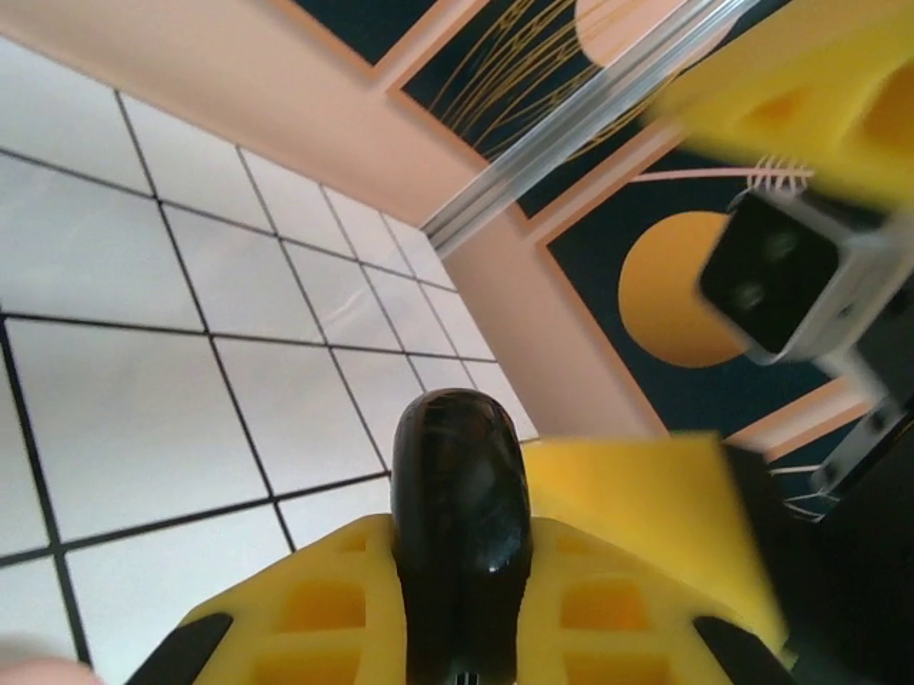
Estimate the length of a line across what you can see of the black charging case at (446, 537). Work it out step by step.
Physical span: about 1.8 cm
Edge pixels: (394, 539), (530, 534)
Apparent span = sqrt((530 - 394)^2 + (539 - 534)^2) = 136 px
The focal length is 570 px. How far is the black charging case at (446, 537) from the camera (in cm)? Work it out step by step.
Distance = focal length * physical span / apparent span = 570 * 1.8 / 136 = 7.5 cm
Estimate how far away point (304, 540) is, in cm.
28.3
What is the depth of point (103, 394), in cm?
24.2
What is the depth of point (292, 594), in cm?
6.9
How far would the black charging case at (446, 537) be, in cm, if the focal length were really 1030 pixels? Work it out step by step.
Distance = focal length * physical span / apparent span = 1030 * 1.8 / 136 = 13.6 cm
